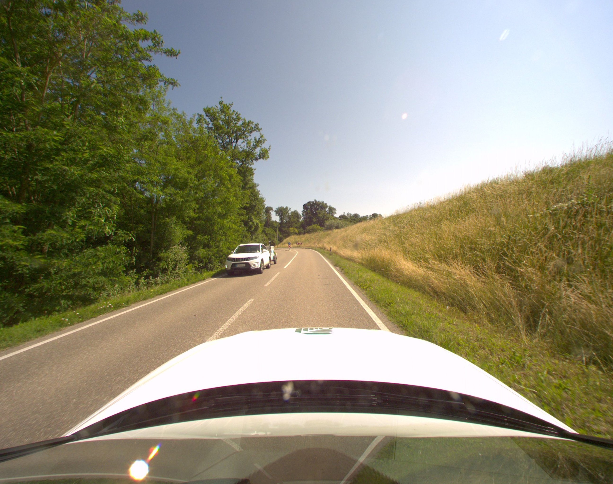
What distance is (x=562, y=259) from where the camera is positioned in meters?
4.90

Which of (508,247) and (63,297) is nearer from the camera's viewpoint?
(508,247)

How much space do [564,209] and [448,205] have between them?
8857 millimetres

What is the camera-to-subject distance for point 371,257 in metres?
13.3

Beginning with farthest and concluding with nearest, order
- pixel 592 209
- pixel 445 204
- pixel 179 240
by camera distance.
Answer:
pixel 445 204 > pixel 179 240 > pixel 592 209

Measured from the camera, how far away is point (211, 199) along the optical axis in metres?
16.1

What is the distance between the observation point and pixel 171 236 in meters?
12.3

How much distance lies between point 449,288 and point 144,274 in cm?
1320

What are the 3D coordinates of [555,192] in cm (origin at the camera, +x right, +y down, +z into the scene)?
(792, -152, 743)

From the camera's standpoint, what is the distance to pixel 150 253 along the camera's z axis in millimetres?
12229

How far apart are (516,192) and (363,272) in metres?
6.89

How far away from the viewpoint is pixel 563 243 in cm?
517

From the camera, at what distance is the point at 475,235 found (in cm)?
753

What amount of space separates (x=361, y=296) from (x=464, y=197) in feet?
37.6

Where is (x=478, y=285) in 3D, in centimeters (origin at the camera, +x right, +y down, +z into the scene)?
(396, 104, 543)

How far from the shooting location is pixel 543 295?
4235 millimetres

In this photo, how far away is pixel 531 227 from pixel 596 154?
3831 millimetres

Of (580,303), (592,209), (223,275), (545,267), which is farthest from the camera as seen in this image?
(223,275)

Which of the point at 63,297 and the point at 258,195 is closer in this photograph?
the point at 63,297

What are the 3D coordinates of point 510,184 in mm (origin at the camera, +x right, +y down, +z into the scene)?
(10257, -2857, 11761)

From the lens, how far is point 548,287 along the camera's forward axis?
13.8ft

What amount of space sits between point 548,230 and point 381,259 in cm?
670

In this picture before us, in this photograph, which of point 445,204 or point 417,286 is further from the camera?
point 445,204
